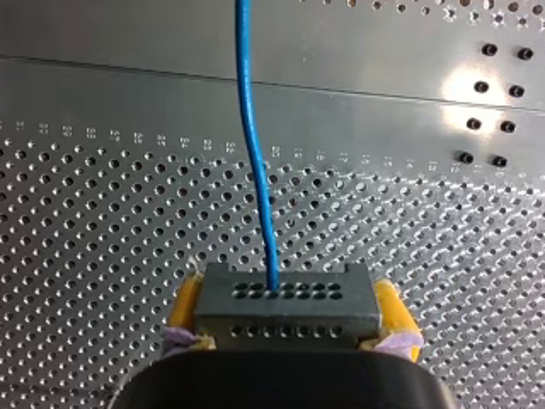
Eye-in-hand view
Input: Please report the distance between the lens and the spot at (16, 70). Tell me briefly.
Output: 43.5 cm, roughly.
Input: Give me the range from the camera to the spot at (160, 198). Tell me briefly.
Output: Depth: 46.6 cm.
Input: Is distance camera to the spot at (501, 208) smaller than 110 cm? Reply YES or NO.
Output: YES
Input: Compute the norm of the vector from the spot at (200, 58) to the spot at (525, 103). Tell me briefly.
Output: Around 27.9 cm, point to point.
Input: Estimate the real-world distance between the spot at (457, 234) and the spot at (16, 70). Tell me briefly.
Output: I get 41.1 cm.
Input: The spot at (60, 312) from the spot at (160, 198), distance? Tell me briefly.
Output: Somewhere around 15.7 cm.
